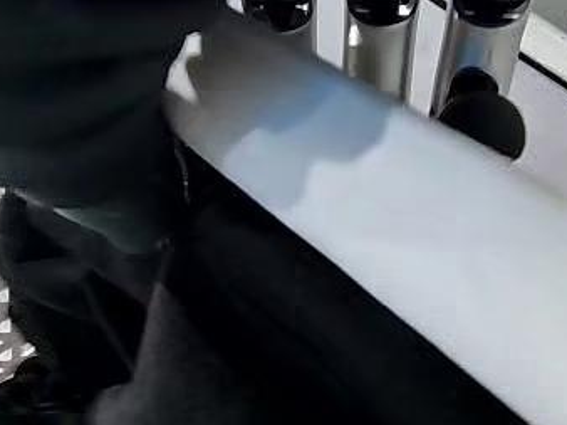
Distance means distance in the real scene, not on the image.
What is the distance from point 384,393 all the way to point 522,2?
7.5 centimetres

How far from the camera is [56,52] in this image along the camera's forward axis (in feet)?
0.19

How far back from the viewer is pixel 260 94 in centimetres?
8.8

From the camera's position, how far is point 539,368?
0.07 m

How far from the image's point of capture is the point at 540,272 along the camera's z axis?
0.07 m

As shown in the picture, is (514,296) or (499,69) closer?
(514,296)

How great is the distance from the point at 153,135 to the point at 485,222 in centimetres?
5.0

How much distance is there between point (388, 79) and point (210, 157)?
46mm

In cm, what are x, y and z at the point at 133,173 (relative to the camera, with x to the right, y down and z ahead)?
(-2.3, -0.6, 8.4)

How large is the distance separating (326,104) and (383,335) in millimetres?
38

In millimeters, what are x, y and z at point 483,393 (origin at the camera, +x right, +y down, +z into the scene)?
(31, 28, 77)

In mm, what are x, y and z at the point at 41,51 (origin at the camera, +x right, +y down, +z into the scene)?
(-25, -16, 58)

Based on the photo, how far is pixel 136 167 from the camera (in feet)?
0.28

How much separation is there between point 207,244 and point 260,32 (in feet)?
0.12

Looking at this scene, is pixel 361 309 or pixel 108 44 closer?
pixel 108 44

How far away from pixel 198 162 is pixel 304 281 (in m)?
0.03

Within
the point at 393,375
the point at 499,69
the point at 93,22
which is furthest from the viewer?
the point at 499,69

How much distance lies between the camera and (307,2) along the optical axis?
106 millimetres

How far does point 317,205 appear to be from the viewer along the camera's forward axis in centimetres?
8.3

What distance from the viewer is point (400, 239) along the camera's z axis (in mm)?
76

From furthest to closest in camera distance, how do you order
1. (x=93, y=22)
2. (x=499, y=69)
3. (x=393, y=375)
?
(x=499, y=69) → (x=393, y=375) → (x=93, y=22)

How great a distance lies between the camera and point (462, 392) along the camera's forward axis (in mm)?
78
